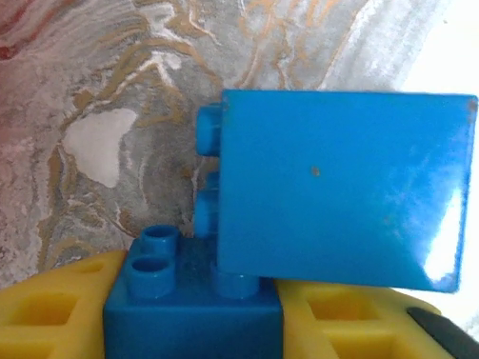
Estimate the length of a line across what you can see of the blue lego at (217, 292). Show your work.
Physical size ≈ 3.1 cm
Edges: (110, 292), (276, 292)
Size in pixels = 276 − 110 = 166 px
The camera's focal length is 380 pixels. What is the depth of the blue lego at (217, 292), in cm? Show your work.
Depth = focal length × physical size ÷ size in pixels = 380 × 3.1 ÷ 166 = 7.1 cm
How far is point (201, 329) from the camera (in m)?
0.06
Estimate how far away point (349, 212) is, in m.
0.06
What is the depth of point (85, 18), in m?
0.10
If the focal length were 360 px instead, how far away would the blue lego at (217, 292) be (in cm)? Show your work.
Depth = focal length × physical size ÷ size in pixels = 360 × 3.1 ÷ 166 = 6.7 cm
